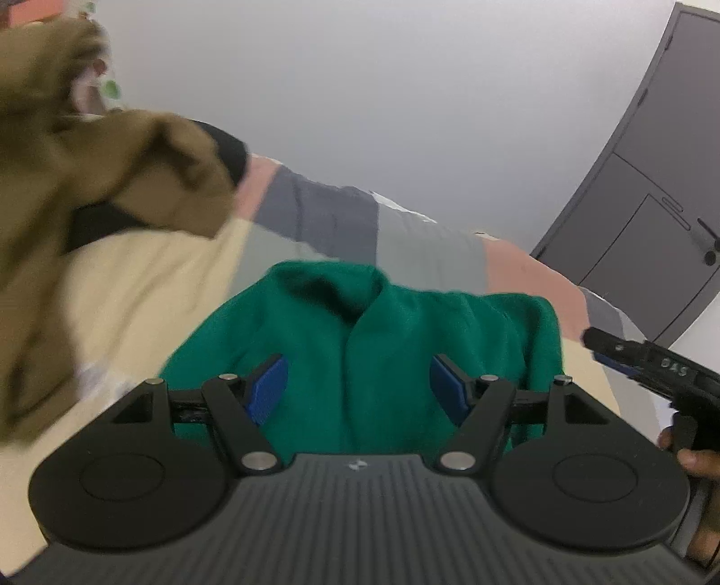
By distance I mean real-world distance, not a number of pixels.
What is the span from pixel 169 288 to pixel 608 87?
1.66 metres

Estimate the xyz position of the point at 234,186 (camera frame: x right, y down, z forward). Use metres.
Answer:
(-0.138, -0.109, 0.322)

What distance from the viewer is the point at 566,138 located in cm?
114.4

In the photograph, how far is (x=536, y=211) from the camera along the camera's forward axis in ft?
4.58

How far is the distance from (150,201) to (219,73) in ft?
3.62

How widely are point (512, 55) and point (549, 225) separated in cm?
84.1

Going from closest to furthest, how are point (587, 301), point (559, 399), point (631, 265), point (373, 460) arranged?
point (373, 460)
point (559, 399)
point (587, 301)
point (631, 265)

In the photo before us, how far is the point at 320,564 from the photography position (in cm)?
3.7

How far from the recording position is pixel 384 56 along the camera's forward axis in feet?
3.23

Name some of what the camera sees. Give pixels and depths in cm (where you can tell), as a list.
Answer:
- grey door (653, 203)
- green garment (383, 333)
- brown garment (90, 180): 20.8 cm
- patchwork bedspread (315, 216): 34.9 cm

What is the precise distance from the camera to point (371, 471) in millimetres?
58

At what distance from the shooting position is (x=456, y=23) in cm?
88.3

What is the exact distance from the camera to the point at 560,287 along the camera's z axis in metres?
0.43

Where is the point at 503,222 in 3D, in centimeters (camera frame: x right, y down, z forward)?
(64.0, -31.7, 144.7)

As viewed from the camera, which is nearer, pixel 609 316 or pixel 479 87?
pixel 609 316

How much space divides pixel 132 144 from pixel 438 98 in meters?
1.15

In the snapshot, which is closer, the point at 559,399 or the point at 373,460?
the point at 373,460

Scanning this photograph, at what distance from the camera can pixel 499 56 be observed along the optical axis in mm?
955
